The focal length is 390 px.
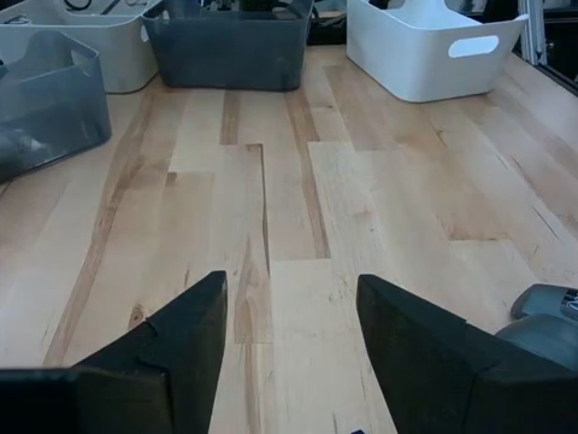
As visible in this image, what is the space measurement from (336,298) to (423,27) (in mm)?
445

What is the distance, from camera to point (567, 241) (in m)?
0.291

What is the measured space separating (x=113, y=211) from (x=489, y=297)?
0.907ft

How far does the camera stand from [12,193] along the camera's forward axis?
0.318m

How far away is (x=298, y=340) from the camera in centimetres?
22.4

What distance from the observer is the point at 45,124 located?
1.091ft

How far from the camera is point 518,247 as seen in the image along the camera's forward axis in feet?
0.938

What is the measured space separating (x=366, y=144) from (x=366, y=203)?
0.091m

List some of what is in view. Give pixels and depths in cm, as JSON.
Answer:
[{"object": "dark grey tube", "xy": [576, 334], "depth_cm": 19.2}]

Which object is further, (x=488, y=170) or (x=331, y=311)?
(x=488, y=170)

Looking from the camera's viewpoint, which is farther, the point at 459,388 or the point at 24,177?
the point at 24,177

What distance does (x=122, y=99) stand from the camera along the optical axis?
0.455 metres

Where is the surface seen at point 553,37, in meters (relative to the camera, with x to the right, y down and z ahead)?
(0.400, -0.272, 0.625)

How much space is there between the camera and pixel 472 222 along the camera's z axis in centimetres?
30.5

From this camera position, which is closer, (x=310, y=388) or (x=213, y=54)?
(x=310, y=388)

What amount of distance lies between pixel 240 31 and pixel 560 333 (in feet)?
1.268

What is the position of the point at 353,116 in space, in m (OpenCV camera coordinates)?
(0.069, -0.109, 0.430)

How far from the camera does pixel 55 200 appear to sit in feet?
1.025
